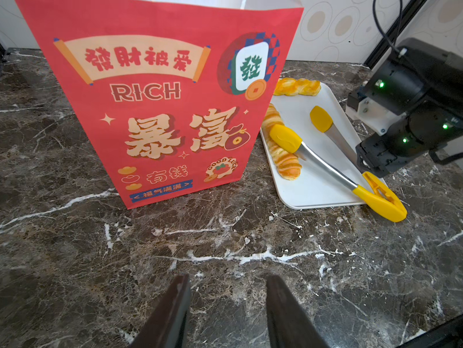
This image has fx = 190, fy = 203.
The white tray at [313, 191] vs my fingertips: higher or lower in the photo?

The white tray at [313, 191] is higher in the photo.

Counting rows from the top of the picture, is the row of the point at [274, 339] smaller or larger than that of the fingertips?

The row number is larger for the point at [274, 339].

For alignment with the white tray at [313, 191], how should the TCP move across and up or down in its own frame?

The gripper should go 7.1 inches right and 5.0 inches down.

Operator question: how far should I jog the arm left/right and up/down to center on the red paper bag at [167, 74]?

I'd say 2.1 inches left and 3.3 inches up.

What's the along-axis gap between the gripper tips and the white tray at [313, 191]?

11.2 inches in the pointing direction.

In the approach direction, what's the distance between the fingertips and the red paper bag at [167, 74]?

4.9 inches or so.

